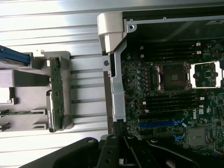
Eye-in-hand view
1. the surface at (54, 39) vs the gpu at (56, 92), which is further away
The surface at (54, 39)
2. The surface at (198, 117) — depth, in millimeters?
Approximately 359 millimeters
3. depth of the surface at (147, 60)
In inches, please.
Approximately 13.8 inches
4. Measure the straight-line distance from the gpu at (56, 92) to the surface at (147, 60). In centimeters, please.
Approximately 23.2 centimeters
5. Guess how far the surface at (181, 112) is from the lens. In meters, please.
Approximately 0.357 meters
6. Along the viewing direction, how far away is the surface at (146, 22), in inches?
Approximately 8.0 inches
